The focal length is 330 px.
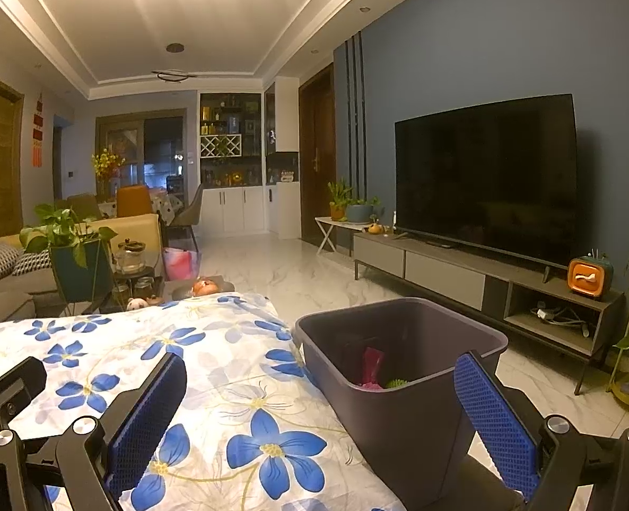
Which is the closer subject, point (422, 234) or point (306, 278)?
point (422, 234)

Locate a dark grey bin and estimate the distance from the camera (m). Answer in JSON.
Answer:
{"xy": [406, 371], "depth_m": 0.542}

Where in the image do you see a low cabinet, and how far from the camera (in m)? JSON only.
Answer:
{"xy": [480, 281], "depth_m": 1.477}

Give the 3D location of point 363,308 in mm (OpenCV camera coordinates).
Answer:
(80, 86, 525)

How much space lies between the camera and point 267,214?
5.277 m

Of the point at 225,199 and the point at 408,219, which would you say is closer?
the point at 408,219

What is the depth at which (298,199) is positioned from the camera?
490.5cm

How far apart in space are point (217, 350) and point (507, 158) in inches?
66.65

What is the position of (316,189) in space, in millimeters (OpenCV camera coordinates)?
(24, -894, 4390)

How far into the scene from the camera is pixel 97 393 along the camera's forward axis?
336 mm

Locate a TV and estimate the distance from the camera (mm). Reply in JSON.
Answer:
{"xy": [486, 175], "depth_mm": 1635}

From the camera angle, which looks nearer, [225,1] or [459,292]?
[459,292]

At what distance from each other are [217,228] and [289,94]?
237.0 cm

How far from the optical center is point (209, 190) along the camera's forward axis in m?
4.964

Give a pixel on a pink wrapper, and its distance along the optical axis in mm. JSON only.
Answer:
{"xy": [373, 366], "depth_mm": 525}

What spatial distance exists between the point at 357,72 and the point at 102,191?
3.773m

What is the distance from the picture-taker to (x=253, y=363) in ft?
1.329

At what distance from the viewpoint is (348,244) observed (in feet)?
11.575

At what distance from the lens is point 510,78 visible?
1.465m

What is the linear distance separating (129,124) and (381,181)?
407.6 centimetres

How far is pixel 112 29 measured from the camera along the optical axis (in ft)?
7.875
